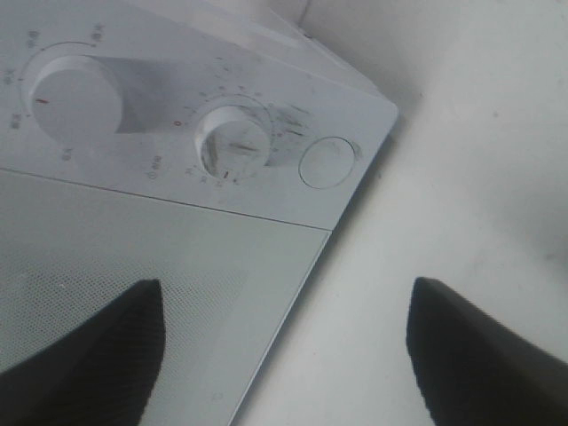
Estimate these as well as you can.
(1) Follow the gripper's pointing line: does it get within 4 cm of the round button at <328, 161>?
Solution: Yes.
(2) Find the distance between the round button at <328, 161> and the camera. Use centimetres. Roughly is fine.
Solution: 26 cm.
